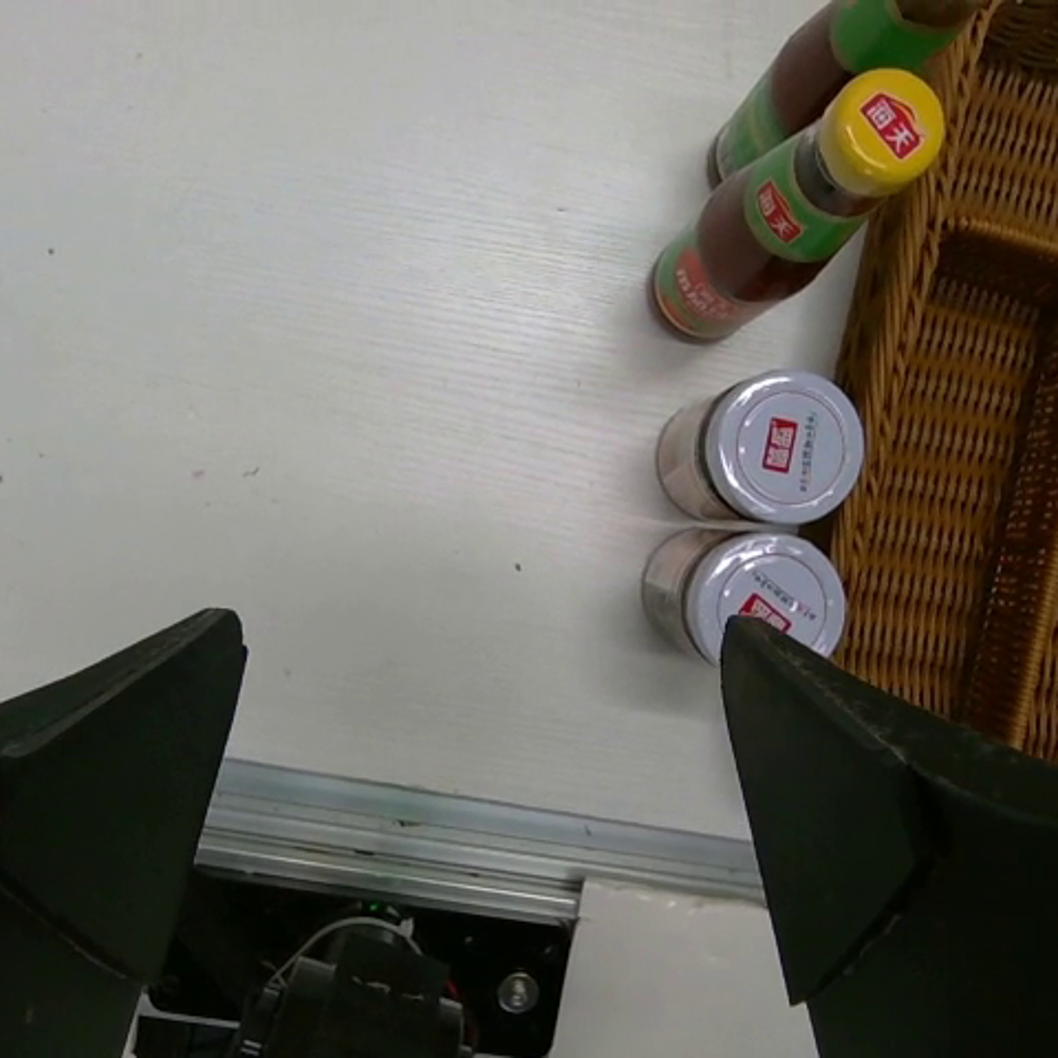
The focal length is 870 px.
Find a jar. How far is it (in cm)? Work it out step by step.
Position in the image: (768, 450)
Edges: (760, 378), (760, 519)
Apparent size = 519 - 378 = 141 px
Actual size ≈ 5.5 cm
Depth = focal length · actual size / apparent size = 870 · 5.5 / 141 = 33.9 cm
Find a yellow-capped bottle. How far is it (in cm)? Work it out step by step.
Position in the image: (781, 214)
Edges: (756, 162), (839, 248)
Apparent size = √((839 - 756)² + (248 - 162)²) = 120 px
Actual size ≈ 4.0 cm
Depth = focal length · actual size / apparent size = 870 · 4.0 / 120 = 29.0 cm
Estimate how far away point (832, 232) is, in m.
0.279
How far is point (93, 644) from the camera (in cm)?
41.3
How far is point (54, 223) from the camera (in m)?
0.405
